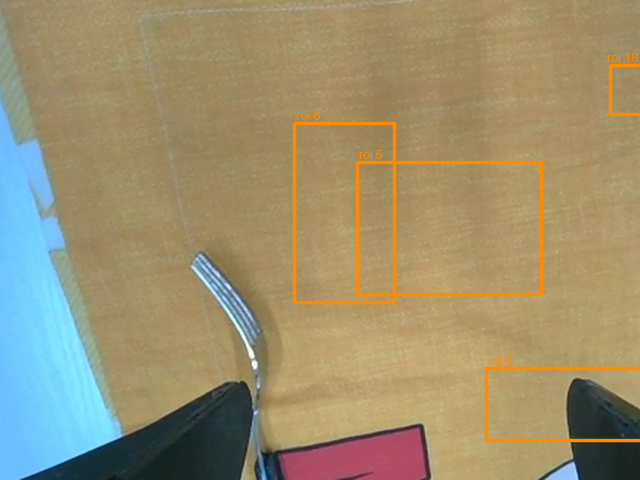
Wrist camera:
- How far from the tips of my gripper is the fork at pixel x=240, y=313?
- I'd put it at 5.0 inches.
